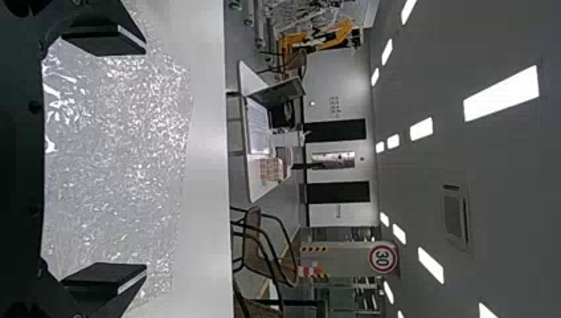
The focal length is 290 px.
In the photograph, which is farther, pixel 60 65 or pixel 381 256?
pixel 381 256

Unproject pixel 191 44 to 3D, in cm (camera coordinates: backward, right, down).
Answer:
(-52.6, -17.2, -20.8)

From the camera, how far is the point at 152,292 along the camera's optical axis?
31.9cm

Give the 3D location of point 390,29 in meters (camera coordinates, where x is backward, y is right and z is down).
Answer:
(-6.743, 2.501, -3.017)

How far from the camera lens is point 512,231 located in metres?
2.700

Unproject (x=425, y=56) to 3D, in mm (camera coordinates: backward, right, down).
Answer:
(-4772, 2346, -1694)

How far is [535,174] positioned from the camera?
236.9 cm

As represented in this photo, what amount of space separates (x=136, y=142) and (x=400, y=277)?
26.629ft

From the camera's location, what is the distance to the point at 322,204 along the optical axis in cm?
938.5

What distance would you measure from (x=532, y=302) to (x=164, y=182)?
11.159 ft

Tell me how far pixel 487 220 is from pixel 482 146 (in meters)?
0.818

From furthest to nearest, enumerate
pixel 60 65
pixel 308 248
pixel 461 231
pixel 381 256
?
1. pixel 308 248
2. pixel 381 256
3. pixel 461 231
4. pixel 60 65

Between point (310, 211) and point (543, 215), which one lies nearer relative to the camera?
point (543, 215)

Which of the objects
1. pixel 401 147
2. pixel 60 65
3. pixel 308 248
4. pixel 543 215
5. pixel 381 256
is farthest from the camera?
pixel 308 248

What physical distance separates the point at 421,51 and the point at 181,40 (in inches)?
211.72

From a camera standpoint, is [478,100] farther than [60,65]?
Yes

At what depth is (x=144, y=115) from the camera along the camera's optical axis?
0.310 meters

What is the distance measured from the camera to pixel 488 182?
306.5cm

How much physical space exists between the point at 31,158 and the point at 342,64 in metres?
9.531

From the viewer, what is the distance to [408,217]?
623.0cm

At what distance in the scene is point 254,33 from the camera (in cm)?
427.4

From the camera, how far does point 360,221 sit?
9281mm

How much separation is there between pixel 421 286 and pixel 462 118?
143.94 inches
